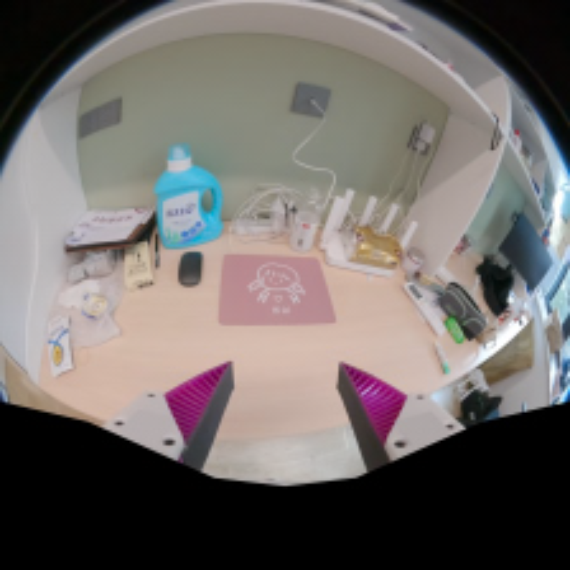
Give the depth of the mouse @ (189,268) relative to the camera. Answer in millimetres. 487 millimetres.
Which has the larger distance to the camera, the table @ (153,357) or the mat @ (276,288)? The mat.
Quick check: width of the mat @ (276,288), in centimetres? 25.9 centimetres.
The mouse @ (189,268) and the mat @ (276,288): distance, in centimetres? 21.1 centimetres.
